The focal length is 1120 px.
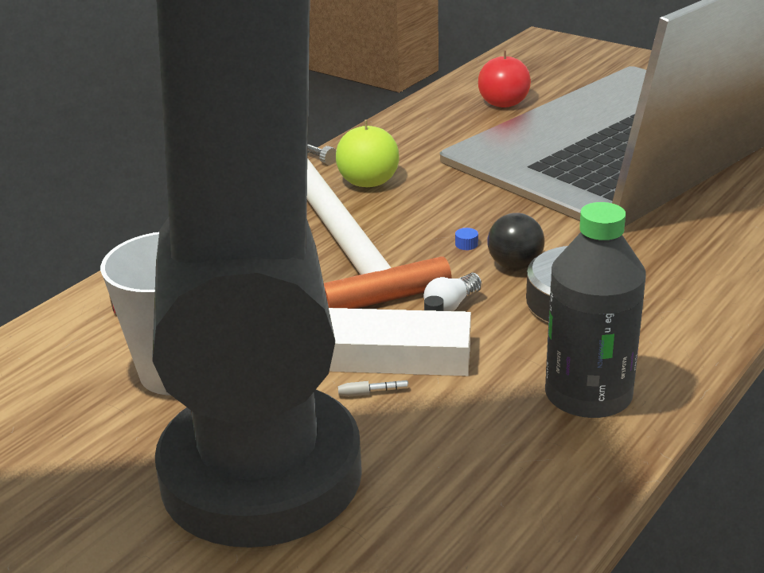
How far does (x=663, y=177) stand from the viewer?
41.15 inches

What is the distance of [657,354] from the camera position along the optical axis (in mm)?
872

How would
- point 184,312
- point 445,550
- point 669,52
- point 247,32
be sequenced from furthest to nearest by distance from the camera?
point 669,52
point 445,550
point 184,312
point 247,32

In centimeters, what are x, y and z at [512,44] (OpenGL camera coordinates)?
(17.2, 31.9, -146.8)

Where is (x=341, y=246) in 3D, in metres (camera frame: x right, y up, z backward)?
(-0.036, 0.036, -1.009)

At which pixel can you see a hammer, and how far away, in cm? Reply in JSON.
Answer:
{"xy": [365, 257], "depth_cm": 96.7}

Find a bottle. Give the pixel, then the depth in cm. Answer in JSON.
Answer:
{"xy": [594, 317], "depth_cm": 76.4}

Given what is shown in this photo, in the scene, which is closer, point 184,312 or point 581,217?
point 184,312

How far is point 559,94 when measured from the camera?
1.320 metres

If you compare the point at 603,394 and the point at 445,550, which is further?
the point at 603,394

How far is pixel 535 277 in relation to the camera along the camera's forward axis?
35.79 inches

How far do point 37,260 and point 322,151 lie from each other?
1348 mm

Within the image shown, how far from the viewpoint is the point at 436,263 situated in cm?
95.0

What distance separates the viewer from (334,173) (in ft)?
3.814

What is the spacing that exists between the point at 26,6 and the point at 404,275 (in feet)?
10.699

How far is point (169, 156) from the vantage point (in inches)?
24.45

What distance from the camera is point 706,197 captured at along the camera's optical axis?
1.088 metres

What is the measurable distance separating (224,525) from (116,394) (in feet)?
0.649

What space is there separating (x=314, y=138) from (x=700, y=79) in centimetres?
188.5
